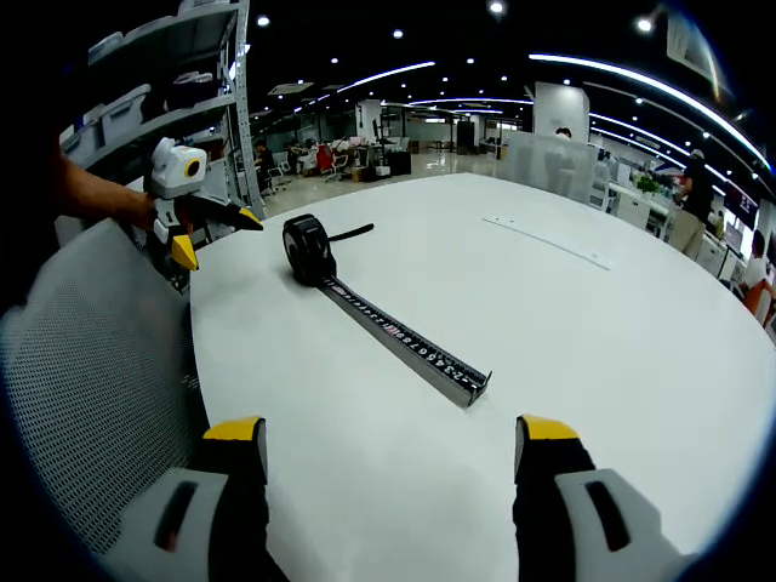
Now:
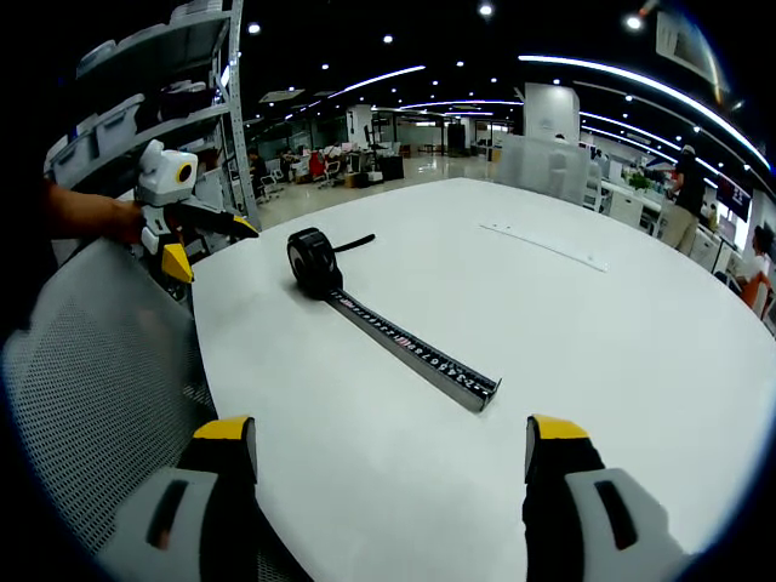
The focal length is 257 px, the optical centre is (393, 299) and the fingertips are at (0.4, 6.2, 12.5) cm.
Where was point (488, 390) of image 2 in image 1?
[477, 383]
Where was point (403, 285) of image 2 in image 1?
[397, 274]
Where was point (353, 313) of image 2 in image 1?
[344, 300]
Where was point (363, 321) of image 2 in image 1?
[353, 309]
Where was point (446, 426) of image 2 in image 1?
[437, 420]
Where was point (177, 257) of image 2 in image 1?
[184, 248]
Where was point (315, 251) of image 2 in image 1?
[309, 237]
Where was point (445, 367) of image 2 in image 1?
[433, 358]
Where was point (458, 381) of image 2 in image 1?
[446, 373]
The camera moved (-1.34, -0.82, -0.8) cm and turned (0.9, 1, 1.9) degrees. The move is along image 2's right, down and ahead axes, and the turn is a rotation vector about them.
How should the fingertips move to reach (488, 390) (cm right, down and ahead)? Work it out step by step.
Same point in image 1: (477, 383)
Lens distortion: too large to triangulate
Depth ≈ 19.4 cm
Right of the camera ≈ 7.9 cm
Down from the camera ≈ 7.5 cm
From the fingertips = (right, down, depth) - fingertips = (7.9, 7.5, 19.4) - (0.4, 6.2, 12.5) = (7.5, 1.3, 6.9) cm
If I closed now, would that point be between the fingertips? no
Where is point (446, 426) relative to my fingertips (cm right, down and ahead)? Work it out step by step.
Same point in image 1: (437, 420)
Lens distortion: too large to triangulate
Depth ≈ 18.7 cm
Right of the camera ≈ 4.3 cm
Down from the camera ≈ 10.3 cm
From the fingertips = (right, down, depth) - fingertips = (4.3, 10.3, 18.7) - (0.4, 6.2, 12.5) = (3.9, 4.1, 6.2) cm
If I closed now, would that point be between the fingertips? no
